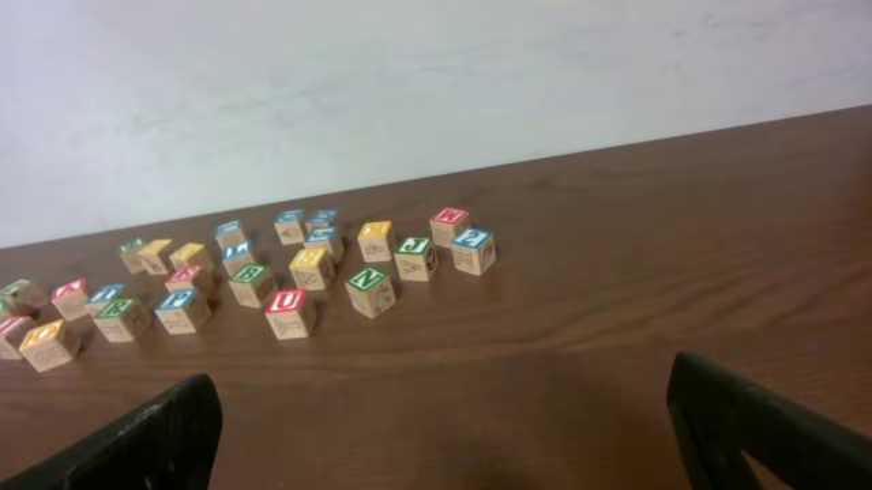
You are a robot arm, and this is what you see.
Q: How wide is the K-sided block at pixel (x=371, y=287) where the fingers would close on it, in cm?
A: Just about 3.9 centimeters.
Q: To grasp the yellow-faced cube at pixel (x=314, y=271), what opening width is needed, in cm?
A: That'd be about 4.0 centimeters.
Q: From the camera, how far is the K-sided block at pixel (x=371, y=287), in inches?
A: 14.6 inches.
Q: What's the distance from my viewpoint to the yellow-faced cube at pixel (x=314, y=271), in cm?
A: Maybe 42.1 centimeters.
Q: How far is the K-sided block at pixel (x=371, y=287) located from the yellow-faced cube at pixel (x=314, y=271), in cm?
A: They're about 8.0 centimeters apart.
